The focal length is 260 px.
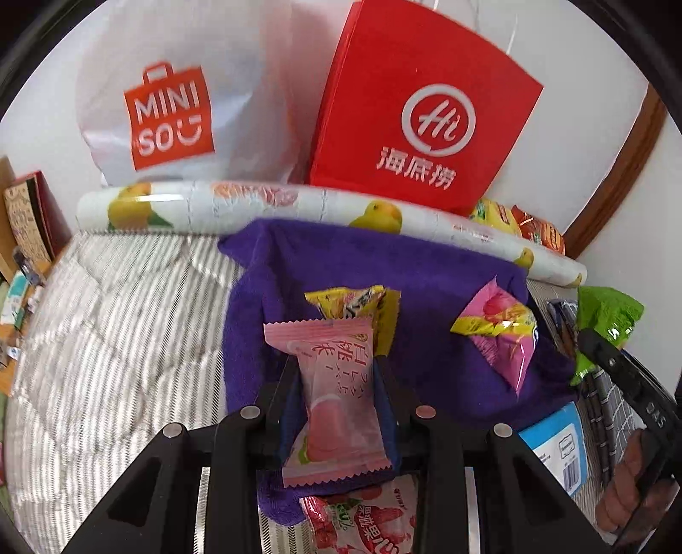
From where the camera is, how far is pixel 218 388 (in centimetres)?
16.0

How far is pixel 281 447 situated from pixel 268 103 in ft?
0.818

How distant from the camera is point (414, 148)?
0.791ft

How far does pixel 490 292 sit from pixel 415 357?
0.125 m

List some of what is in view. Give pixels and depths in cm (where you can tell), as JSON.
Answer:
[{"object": "purple cloth", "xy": [426, 273], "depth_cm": 27.2}, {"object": "pink peach-print snack packet", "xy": [337, 409], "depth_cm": 9.7}, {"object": "yellow packet", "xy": [350, 301], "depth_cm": 18.0}, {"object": "pink-and-yellow packet", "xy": [499, 337], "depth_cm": 20.5}, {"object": "white plastic bag", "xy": [170, 107], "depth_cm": 14.7}, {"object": "red strawberry packet", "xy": [362, 524]}]

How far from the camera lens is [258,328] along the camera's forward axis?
0.158 m

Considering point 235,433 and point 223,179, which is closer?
point 235,433

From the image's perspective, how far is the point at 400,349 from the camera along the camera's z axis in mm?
210

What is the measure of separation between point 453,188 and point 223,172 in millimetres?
261

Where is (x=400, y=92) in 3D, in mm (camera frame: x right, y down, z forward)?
(61, -194, 188)

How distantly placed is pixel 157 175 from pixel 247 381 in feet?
0.694

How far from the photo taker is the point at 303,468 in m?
0.095

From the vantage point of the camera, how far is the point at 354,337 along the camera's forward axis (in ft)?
0.360

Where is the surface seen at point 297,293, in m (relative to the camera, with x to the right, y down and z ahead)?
(-0.033, -0.002, 0.216)

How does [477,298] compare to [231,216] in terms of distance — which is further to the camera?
[477,298]

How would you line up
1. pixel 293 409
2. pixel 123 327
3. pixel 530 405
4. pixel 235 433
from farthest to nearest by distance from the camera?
1. pixel 530 405
2. pixel 123 327
3. pixel 293 409
4. pixel 235 433

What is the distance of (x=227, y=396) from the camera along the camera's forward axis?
0.123m

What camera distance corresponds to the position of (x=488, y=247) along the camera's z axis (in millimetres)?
287
